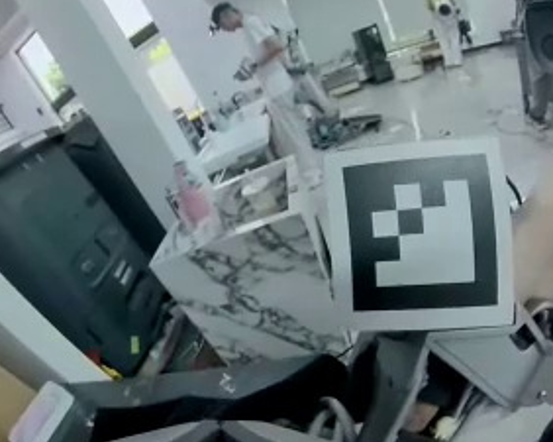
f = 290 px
In this image, the depth of the surface at x=455, y=99 is roughly 3.362 m.
The 3D distance between the surface at x=395, y=222 and the surface at x=377, y=20 comes to 6.146 m.
Along the camera's viewing axis, the surface at x=130, y=307 is 1.001 m out.
